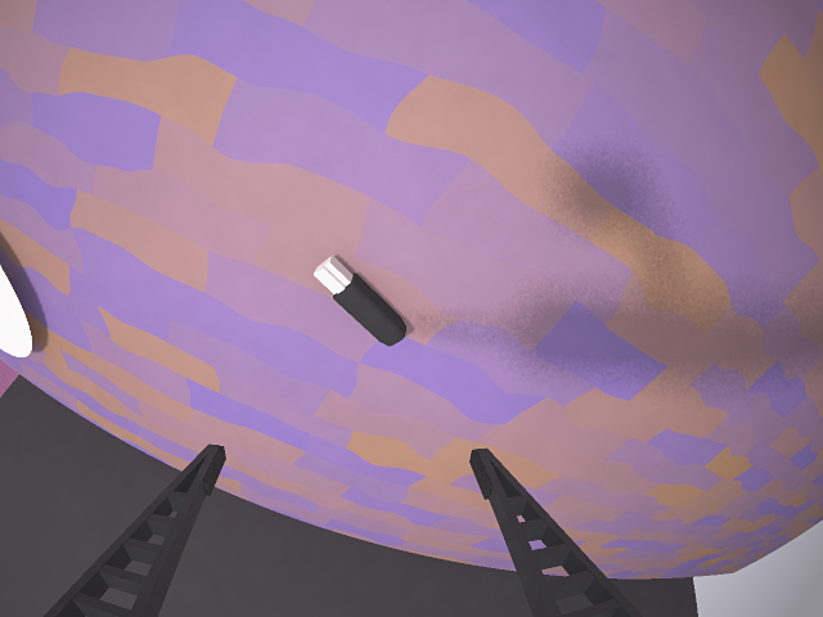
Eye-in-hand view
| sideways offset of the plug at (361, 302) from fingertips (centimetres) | 0.6 right |
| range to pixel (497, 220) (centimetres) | 16.4 |
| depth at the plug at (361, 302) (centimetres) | 18.8 |
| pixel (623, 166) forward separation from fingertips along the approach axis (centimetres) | 6.5 |
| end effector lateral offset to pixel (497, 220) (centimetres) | 6.6 right |
